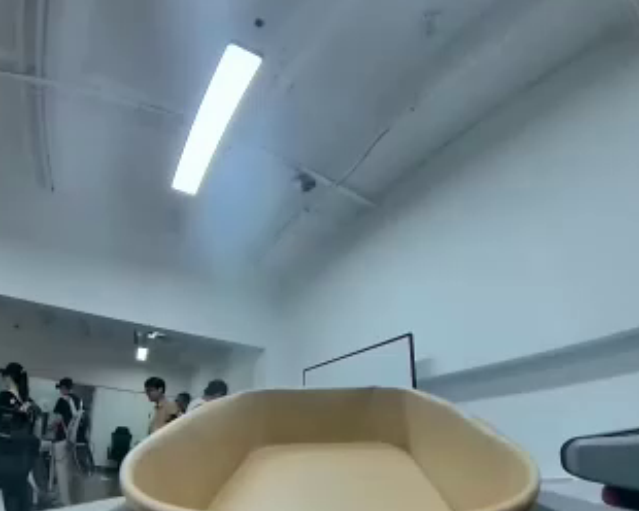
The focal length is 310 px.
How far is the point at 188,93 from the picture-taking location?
90.74 inches

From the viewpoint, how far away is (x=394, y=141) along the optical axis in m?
2.414

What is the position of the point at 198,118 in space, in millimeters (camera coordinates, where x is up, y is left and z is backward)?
(871, 730, -1905)

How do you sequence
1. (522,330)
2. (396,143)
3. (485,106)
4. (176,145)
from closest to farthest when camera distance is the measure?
1. (522,330)
2. (485,106)
3. (396,143)
4. (176,145)

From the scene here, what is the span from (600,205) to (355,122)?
171.9 cm

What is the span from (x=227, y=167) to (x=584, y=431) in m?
3.181

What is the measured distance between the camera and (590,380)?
108.5cm

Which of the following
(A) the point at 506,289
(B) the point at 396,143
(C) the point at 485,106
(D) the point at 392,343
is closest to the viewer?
(A) the point at 506,289

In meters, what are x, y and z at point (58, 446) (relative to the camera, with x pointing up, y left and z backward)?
(-2.203, 3.480, -2.853)

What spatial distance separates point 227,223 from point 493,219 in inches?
105.66

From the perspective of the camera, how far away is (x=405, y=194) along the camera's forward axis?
2.573 meters

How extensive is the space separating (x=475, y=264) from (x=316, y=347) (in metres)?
1.700

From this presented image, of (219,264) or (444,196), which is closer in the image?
(444,196)

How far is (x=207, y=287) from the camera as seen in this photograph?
11.345 ft

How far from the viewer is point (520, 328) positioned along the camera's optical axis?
1.363m

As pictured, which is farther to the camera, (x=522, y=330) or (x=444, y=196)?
(x=444, y=196)

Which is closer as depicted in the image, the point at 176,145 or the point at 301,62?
the point at 301,62

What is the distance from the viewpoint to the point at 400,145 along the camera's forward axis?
95.97 inches

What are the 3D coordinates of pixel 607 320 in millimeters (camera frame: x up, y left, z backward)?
(-195, -1234, -1032)

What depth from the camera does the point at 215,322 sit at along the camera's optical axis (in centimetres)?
331.8

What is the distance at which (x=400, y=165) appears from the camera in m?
2.594

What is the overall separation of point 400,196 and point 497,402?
1.760 m

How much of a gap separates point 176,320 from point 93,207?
1598mm
